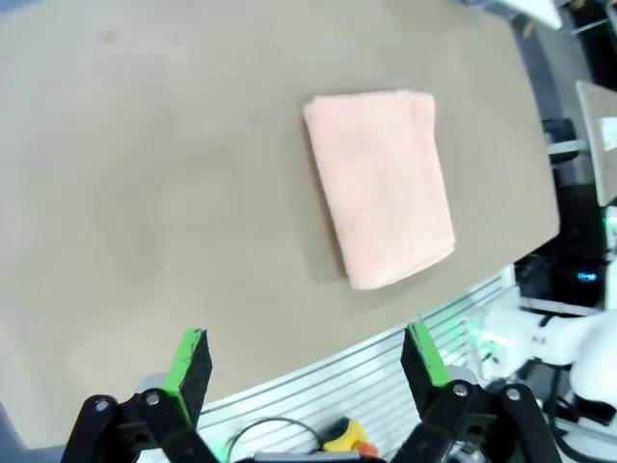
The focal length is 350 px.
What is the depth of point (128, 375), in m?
0.361
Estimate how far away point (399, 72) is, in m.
0.537
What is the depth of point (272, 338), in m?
0.441
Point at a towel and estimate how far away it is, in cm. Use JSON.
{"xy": [371, 139], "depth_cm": 44.3}
